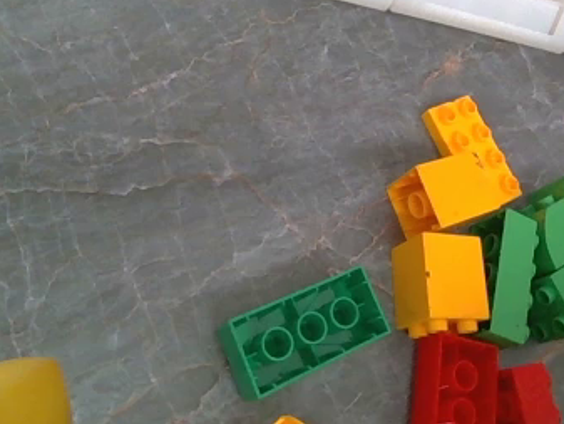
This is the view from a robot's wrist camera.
The range from the camera to the small green brick near [509, 233] is 0.320 metres.
Measured left/right from the fingertips, the small green brick near [509, 233] sits 0.060 metres to the right.
